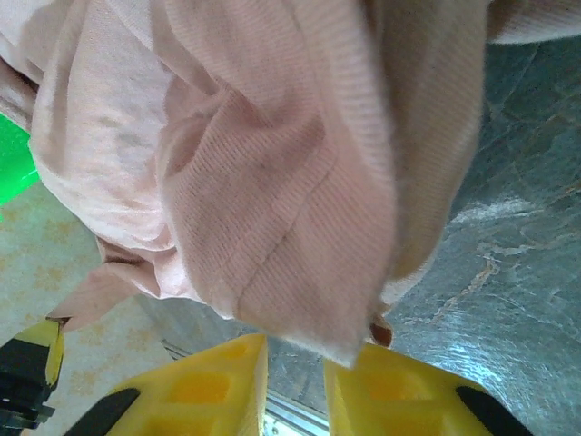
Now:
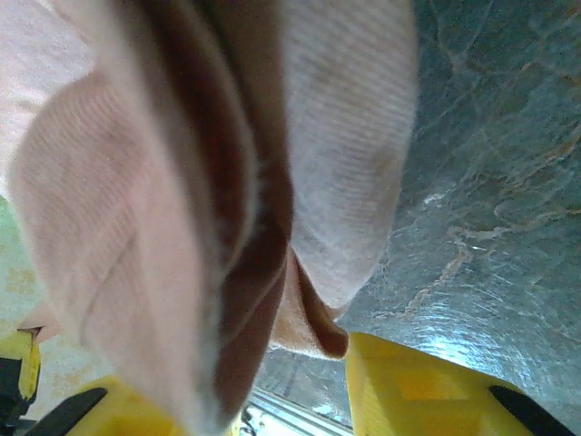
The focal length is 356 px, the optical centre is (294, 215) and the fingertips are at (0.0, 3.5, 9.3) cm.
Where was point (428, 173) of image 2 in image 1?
[464, 197]
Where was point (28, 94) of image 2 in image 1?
[108, 111]
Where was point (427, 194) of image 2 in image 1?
[462, 214]
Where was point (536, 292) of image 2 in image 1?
[554, 303]
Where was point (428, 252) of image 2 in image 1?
[459, 265]
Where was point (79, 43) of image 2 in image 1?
[159, 71]
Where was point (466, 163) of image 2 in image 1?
[498, 191]
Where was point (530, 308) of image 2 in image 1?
[549, 316]
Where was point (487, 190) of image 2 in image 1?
[514, 213]
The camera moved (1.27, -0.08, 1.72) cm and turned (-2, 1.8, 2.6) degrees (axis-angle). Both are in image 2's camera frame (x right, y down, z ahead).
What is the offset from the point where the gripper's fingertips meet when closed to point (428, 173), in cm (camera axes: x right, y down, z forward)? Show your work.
Same point in image 1: (464, 197)
Lens distortion: small
Without the rotation = (464, 197) rotated by (2, -1.8, -2.6) degrees = (450, 178)
Disparity in x = 450 - 428 = 22 px
Pixels from centre = 450 - 294 = 156 px
Depth = (focal length * move right - pixels from centre * move ahead) / disparity = (356 * 1.27 - 156 * 1.72) / 22 = (452.12 - 268.32) / 22 = 183.8 / 22 = 8.4 cm
Right of the camera = (x - centre x) * depth / focal length = (428 - 294) * 8.4 / 356 = 3.2 cm
Down from the camera = (y - centre y) * depth / focal length = (173 - 215) * 8.4 / 356 = -1.0 cm
From the fingertips = (right, down, depth) - fingertips = (3.2, -1.0, 8.4) - (0.0, 3.5, 9.3) = (3.2, -4.5, -0.9) cm
Between the fingers? no
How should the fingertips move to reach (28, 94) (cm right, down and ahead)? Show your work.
Same point in image 1: (108, 111)
Lens distortion: small
Without the rotation = (108, 111) rotated by (2, -1.8, -2.6) degrees = (86, 105)
Disparity in x = 86 - 28 = 58 px
Pixels from centre = 86 - 294 = -208 px
Depth = (focal length * move right - pixels from centre * move ahead) / disparity = (356 * 1.27 - (-208) * 1.72) / 58 = (452.12 - (-357.76)) / 58 = 809.88 / 58 = 14.0 cm
Right of the camera = (x - centre x) * depth / focal length = (28 - 294) * 14.0 / 356 = -10.5 cm
Down from the camera = (y - centre y) * depth / focal length = (94 - 215) * 14.0 / 356 = -4.8 cm
From the fingertips = (right, down, depth) - fingertips = (-10.5, -4.8, 14.0) - (0.0, 3.5, 9.3) = (-10.5, -8.3, 4.7) cm
Between the fingers? no
